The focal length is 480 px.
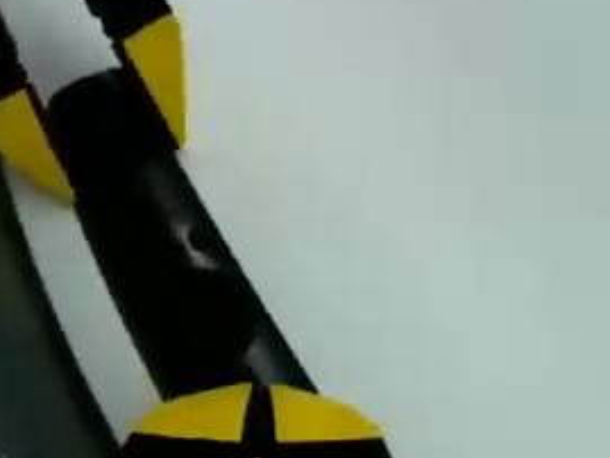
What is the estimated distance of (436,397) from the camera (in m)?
0.149

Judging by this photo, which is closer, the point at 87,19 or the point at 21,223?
the point at 21,223

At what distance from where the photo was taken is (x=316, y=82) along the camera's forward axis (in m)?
0.191

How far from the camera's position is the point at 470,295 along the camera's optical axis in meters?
0.162

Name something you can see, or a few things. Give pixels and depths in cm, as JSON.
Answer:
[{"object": "remote", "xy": [173, 250], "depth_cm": 14.5}]

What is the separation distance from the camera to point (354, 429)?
0.089m

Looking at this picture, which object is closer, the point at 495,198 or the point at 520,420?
the point at 520,420

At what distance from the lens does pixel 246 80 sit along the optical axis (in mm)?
189

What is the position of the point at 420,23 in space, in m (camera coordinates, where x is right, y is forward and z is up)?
(0.057, 0.207, 0.095)

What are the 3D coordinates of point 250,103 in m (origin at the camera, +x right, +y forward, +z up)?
(-0.021, 0.185, 0.050)

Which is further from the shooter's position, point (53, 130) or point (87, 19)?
point (87, 19)

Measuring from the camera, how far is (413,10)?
0.691 feet

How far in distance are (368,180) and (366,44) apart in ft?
0.222

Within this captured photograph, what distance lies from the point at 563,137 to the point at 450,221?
0.241 ft

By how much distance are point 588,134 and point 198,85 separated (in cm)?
17.7

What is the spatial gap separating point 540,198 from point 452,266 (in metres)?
0.051

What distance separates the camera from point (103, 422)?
0.469 ft

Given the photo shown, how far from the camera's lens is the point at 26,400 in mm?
137
